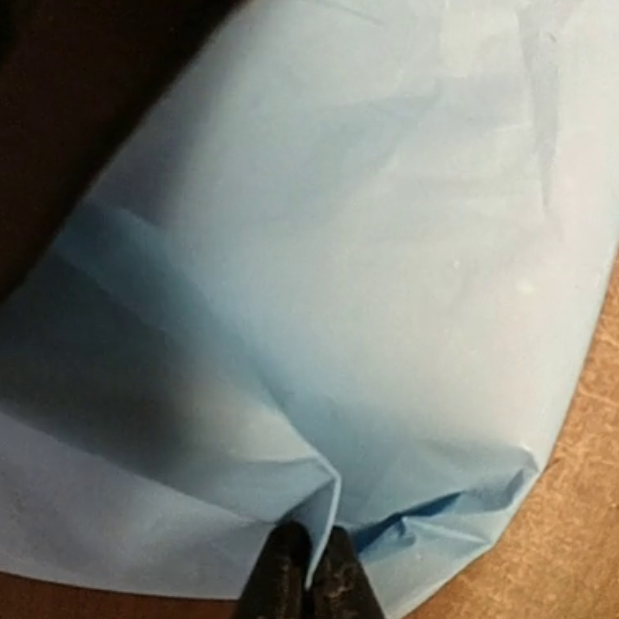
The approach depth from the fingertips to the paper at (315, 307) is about 3.7 cm.
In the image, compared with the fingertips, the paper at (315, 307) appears higher.
